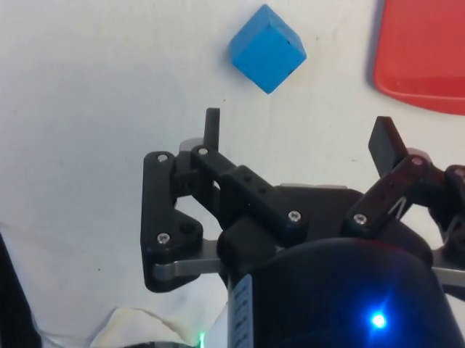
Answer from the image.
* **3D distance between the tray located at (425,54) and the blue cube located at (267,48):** 6.7 inches
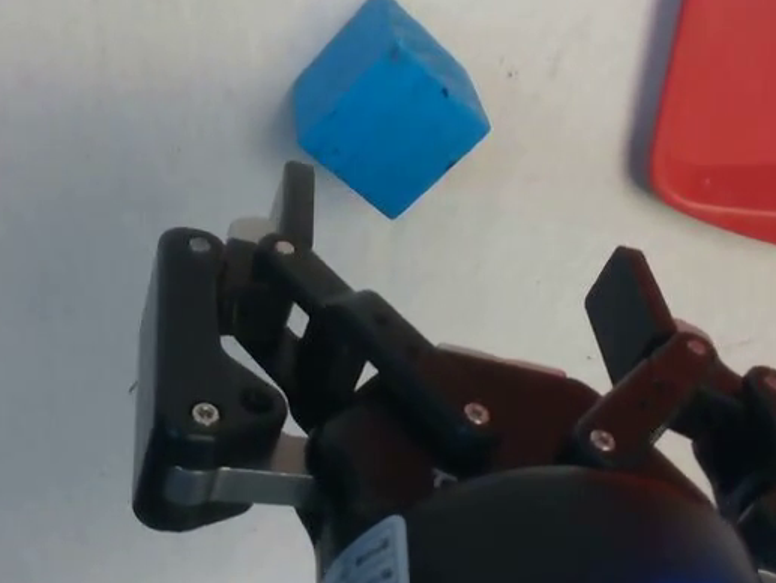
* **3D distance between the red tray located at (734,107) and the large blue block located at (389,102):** 6.0 inches
